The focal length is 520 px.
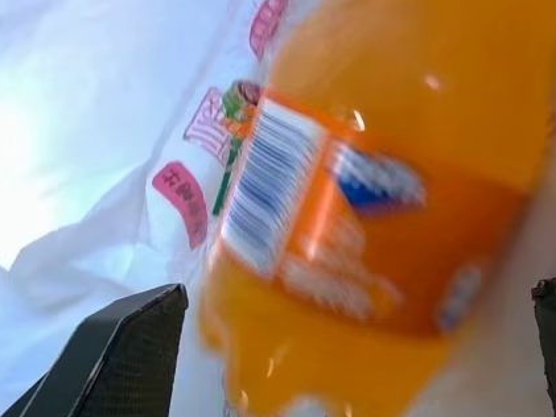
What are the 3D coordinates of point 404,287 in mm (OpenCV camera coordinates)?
(21, 13, 86)

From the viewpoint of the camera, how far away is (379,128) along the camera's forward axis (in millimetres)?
85

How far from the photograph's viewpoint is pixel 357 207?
0.085m

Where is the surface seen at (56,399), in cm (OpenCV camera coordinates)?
(-2.7, 2.3, 6.2)

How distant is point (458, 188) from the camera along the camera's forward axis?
0.281 ft

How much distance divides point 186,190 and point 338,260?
0.139m

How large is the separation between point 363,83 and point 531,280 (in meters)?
0.049

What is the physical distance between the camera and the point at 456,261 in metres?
0.090

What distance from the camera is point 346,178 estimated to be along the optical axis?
8.5cm

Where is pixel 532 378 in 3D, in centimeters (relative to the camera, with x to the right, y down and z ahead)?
(4.9, 3.2, 9.5)

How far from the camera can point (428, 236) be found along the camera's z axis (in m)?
0.086

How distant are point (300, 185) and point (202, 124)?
5.23 inches

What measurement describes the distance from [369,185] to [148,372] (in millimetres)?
45

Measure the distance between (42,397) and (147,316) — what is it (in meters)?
0.021

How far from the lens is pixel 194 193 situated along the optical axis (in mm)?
211

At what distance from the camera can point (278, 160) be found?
96 mm

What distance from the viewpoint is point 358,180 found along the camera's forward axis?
0.084m

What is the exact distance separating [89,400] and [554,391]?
0.245ft
